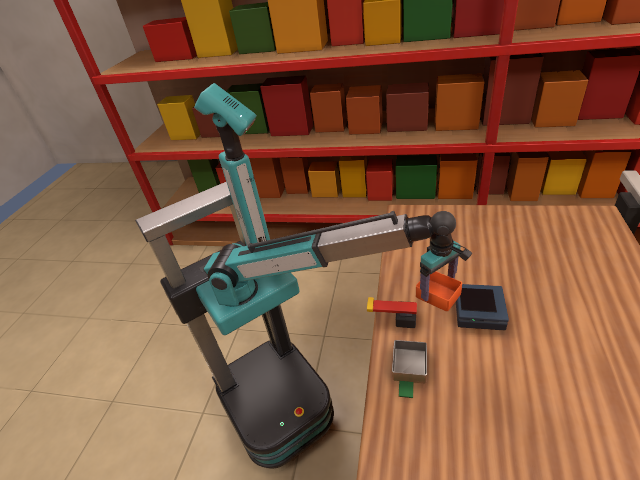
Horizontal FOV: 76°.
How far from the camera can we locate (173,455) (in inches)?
86.00

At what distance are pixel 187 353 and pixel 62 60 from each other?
12.104 ft

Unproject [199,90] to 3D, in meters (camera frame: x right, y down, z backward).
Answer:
(-0.972, -1.205, -3.312)

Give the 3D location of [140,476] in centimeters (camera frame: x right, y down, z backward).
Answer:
(-92.7, 122.1, -212.1)

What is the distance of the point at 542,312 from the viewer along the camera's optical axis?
5.347 feet

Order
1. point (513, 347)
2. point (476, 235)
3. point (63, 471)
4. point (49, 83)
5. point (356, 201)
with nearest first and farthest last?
1. point (513, 347)
2. point (476, 235)
3. point (63, 471)
4. point (356, 201)
5. point (49, 83)

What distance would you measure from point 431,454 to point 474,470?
127mm

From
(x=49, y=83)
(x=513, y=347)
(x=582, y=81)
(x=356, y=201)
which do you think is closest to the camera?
(x=513, y=347)

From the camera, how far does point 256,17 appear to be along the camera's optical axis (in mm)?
2537

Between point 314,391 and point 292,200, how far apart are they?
1.684 meters

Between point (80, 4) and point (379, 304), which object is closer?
point (379, 304)

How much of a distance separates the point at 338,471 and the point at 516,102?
2.377 metres

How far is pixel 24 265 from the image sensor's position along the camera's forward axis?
12.117 feet

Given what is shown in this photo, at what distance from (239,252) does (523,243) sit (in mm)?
1340

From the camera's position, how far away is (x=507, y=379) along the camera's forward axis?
1431 millimetres

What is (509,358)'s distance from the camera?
4.896ft

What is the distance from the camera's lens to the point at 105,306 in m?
3.144

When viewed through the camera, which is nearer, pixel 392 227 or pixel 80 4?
pixel 392 227

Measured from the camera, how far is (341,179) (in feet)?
10.408

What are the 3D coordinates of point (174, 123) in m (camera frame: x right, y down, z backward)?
(-1.092, -0.874, -3.084)

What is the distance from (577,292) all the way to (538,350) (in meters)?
0.367

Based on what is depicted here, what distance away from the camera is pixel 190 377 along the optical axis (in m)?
2.551

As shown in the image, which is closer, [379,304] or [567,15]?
[379,304]
